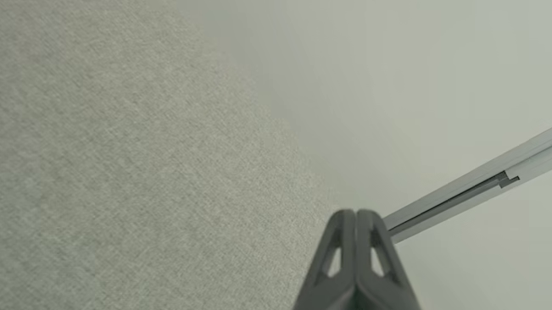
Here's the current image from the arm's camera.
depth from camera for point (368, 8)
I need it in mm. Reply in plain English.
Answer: That's 642 mm.
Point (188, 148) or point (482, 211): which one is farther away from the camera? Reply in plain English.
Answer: Point (482, 211) sits farther back.
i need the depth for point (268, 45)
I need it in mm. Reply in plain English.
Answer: 724 mm, roughly.
